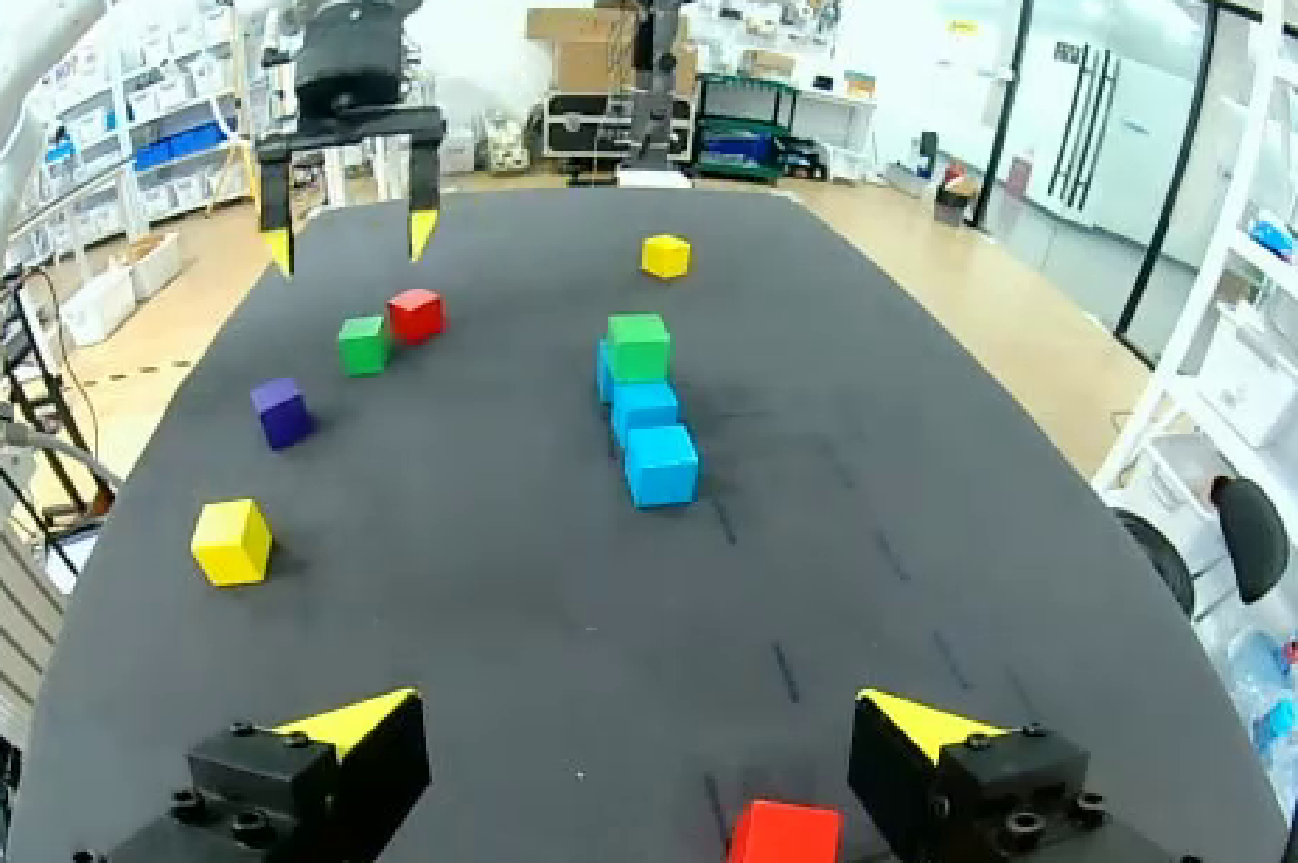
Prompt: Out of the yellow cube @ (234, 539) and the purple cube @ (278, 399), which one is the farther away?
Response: The purple cube.

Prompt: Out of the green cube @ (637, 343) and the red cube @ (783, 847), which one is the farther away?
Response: The green cube.

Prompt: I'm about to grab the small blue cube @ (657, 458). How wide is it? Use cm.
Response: Around 3.6 centimeters.

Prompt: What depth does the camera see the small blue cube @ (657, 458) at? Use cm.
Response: Around 29.1 centimeters.

